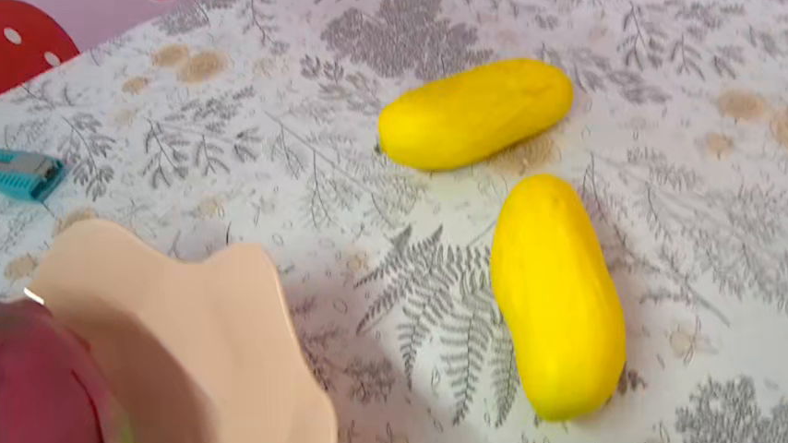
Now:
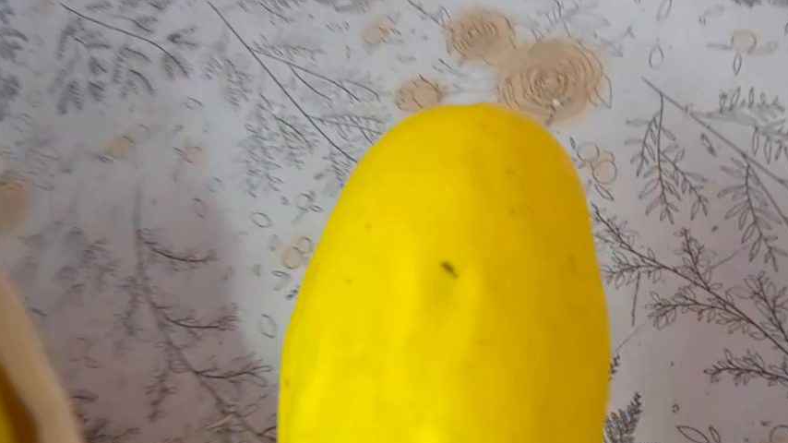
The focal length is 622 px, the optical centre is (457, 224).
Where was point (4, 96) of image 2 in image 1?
[100, 179]
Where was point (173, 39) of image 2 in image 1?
[239, 136]
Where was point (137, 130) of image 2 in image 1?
[219, 195]
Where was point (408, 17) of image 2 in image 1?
hidden
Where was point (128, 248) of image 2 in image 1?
hidden
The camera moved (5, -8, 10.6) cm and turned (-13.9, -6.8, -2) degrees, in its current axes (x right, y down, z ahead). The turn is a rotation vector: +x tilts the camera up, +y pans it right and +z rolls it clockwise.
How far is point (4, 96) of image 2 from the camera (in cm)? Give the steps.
Same point in image 1: (100, 179)
Lens distortion: small
Without the rotation = (100, 179) rotated by (13.9, 6.8, 2) degrees = (182, 17)
Shift in x = 182 - 4 = 178 px
Pixels from centre = 182 - 457 = -275 px
Depth = (focal length · move right - pixels from centre · move ahead) / shift = (622 · 5 - (-275) · 10.6) / 178 = (3110 - (-2915)) / 178 = 6025 / 178 = 33.8 cm
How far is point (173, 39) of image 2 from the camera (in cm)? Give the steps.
Same point in image 1: (239, 136)
Lens distortion: small, but non-square pixels can throw off triangulation
Depth ≈ 32.5 cm
